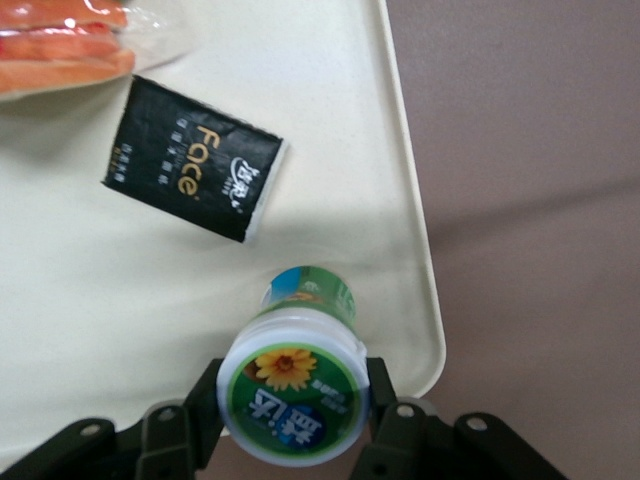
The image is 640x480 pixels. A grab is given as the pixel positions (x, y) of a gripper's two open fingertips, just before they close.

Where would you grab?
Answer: [[183, 228], [232, 89]]

